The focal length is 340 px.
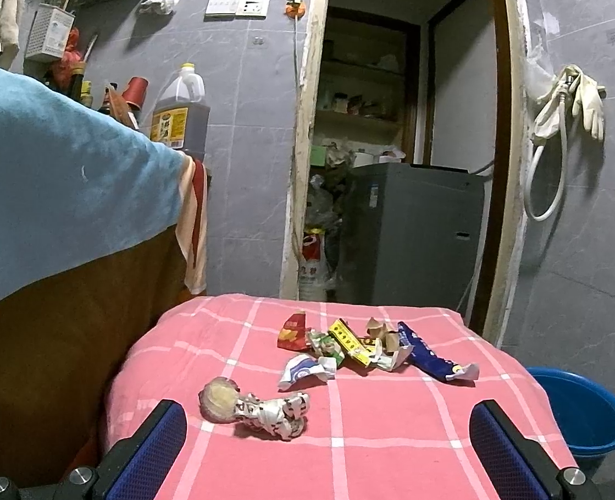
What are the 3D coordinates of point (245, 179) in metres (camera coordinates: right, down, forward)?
(-0.159, -0.187, 0.856)

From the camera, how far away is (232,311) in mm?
470

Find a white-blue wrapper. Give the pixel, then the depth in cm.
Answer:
(304, 371), 30.4 cm

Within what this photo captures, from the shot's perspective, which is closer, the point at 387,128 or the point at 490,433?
the point at 490,433

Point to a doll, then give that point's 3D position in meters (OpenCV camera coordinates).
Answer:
(257, 412), at (-0.040, 0.123, 0.236)

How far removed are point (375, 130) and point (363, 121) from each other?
99 millimetres

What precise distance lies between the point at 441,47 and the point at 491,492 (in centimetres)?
233.8

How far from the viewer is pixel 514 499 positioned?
0.190 ft

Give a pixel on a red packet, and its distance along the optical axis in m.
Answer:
(293, 332), 0.395 m

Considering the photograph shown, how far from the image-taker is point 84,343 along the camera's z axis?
0.243m

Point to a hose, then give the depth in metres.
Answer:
(564, 151), 0.789 metres

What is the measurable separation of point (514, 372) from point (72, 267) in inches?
18.97

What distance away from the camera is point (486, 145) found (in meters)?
1.381

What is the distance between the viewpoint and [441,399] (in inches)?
11.55

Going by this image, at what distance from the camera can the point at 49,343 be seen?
7.44 inches

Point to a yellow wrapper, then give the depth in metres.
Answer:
(348, 340), 0.365 metres

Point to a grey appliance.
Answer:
(414, 233)

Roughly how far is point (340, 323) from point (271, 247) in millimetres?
542

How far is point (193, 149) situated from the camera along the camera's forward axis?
0.679 metres

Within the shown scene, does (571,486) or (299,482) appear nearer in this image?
(571,486)

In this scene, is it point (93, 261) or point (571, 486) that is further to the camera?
point (93, 261)

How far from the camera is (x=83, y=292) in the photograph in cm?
24.1

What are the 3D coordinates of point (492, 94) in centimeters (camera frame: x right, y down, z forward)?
(84.9, -77.8, 131.0)
